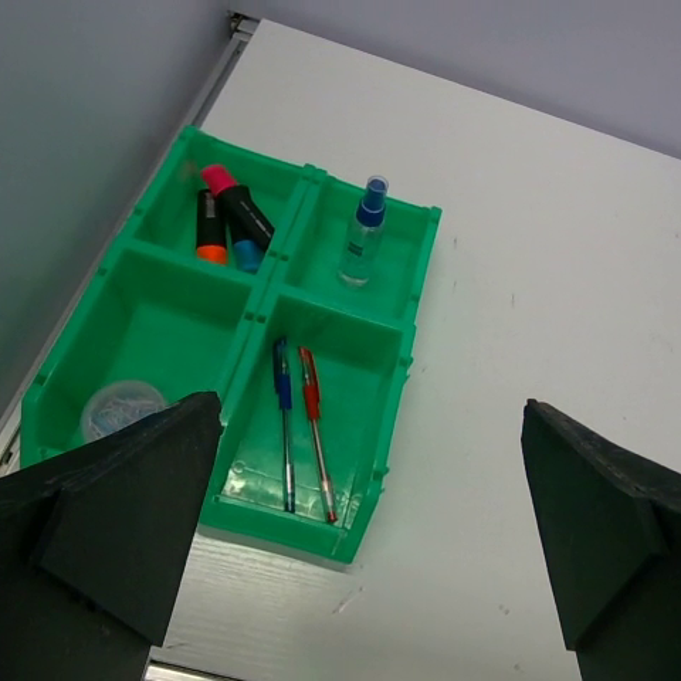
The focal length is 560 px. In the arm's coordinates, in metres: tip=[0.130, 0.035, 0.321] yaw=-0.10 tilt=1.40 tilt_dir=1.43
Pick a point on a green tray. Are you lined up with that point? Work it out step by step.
Green tray: pixel (162, 341)
Going straight down, the gripper lands at: (288, 566)
Error right in the picture: about -0.124 m
Error up in the picture: about 0.172 m
Picture right, in the arm's axes = (cos(yaw), sin(yaw)) = (cos(-0.10), sin(-0.10)) = (0.995, -0.100)
Picture up, in the arm's axes = (-sin(yaw), cos(yaw)) = (0.100, 0.995)
Move = error right * picture right + error up * picture up = -0.124 * (0.995, -0.100) + 0.172 * (0.100, 0.995) = (-0.106, 0.184) m
New position = tip + move = (0.130, 0.035) + (-0.106, 0.184) = (0.024, 0.219) m
Length of the move = sqrt((-0.106)^2 + 0.184^2) = 0.212 m
Lined up (within 0.02 m)? 0.212 >= 0.02, so no
